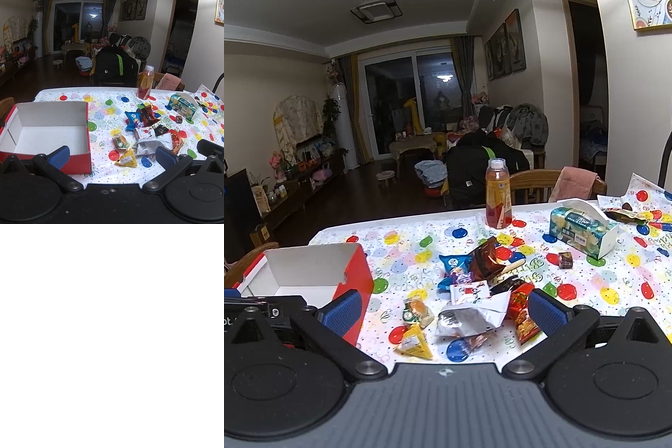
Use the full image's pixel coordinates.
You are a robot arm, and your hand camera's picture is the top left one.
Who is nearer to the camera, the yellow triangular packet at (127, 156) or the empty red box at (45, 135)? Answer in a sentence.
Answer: Between the yellow triangular packet at (127, 156) and the empty red box at (45, 135), the one closer to the camera is the yellow triangular packet.
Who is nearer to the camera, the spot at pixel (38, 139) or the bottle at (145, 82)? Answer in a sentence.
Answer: Between the spot at pixel (38, 139) and the bottle at (145, 82), the one closer to the camera is the spot at pixel (38, 139).
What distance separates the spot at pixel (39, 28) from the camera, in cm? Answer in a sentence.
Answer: The range from the camera to the spot at pixel (39, 28) is 330.9 centimeters.
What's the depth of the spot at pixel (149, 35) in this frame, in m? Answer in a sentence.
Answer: The camera sees the spot at pixel (149, 35) at a depth of 1.987 meters.
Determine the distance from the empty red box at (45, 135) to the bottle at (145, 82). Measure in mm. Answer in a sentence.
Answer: The vector from the empty red box at (45, 135) to the bottle at (145, 82) has a length of 526 millimeters.
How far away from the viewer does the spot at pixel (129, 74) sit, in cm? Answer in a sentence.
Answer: From the lens, the spot at pixel (129, 74) is about 208.4 centimeters away.
